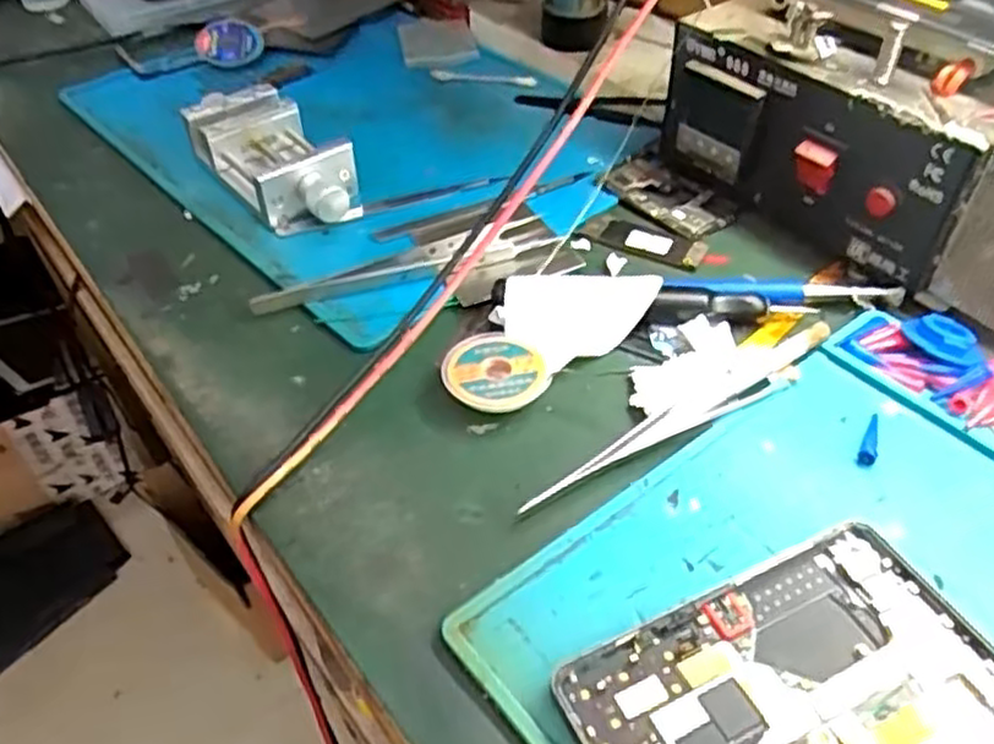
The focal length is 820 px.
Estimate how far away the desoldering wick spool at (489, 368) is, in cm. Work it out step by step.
Opposite edges: (439, 372), (552, 373)
Actual size parallel to the image plane ~ 4.9 cm
Size in the image = sqrt((552 - 439)**2 + (373 - 372)**2) = 113 px
Distance from the camera = focal length * actual size / size in the image = 820 * 4.9 / 113 = 35.6 cm
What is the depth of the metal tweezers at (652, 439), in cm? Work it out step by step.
Opposite edges: (519, 510), (800, 374)
Actual size parallel to the image plane ~ 12.5 cm
Size in the image = sqrt((800 - 519)**2 + (510 - 374)**2) = 312 px
Distance from the camera = focal length * actual size / size in the image = 820 * 12.5 / 312 = 32.9 cm
